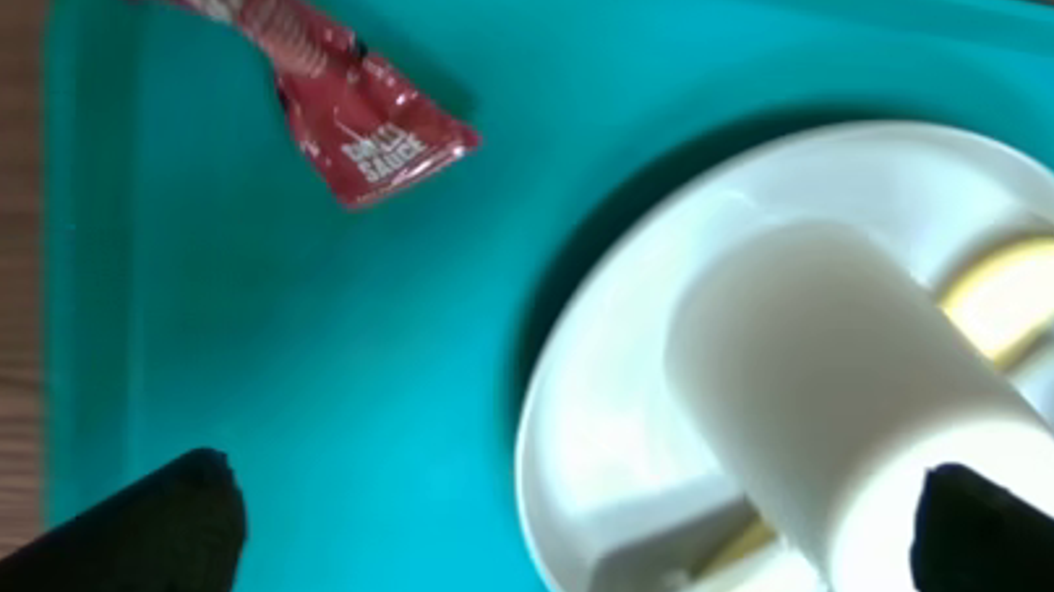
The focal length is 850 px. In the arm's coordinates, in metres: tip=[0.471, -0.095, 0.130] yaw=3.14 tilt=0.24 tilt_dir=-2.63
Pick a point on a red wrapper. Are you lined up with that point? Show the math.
Red wrapper: at (376, 136)
Where the gripper would land: (469, 161)
Error right in the image ≈ -0.021 m
Error up in the image ≈ 0.011 m
Image right, in the arm's axes = (cos(yaw), sin(yaw)) = (cos(3.14), sin(3.14)) = (-1.000, 0.002)
Image up, in the arm's axes = (-sin(yaw), cos(yaw)) = (-0.002, -1.000)
Move = error right × image right + error up × image up = -0.021 × (-1.000, 0.002) + 0.011 × (-0.002, -1.000) = (0.021, -0.011) m
New position = tip + move = (0.471, -0.095) + (0.021, -0.011) = (0.492, -0.106) m
Length of the move = √(0.021² + (-0.011)²) = 0.024 m
Lined up (within 0.02 m)? 0.024 ≥ 0.02, so no
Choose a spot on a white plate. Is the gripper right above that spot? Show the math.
White plate: at (927, 183)
Where the gripper would land: (469, 161)
Error right in the image ≈ 0.126 m
Error up in the image ≈ -0.011 m
Image right, in the arm's axes = (cos(yaw), sin(yaw)) = (cos(3.14), sin(3.14)) = (-1.000, 0.002)
Image up, in the arm's axes = (-sin(yaw), cos(yaw)) = (-0.002, -1.000)
Move = error right × image right + error up × image up = 0.126 × (-1.000, 0.002) + (-0.011) × (-0.002, -1.000) = (-0.126, 0.011) m
New position = tip + move = (0.471, -0.095) + (-0.126, 0.011) = (0.345, -0.084) m
Length of the move = √((-0.126)² + 0.011²) = 0.126 m
Lined up (within 0.02 m)? 0.126 ≥ 0.02, so no
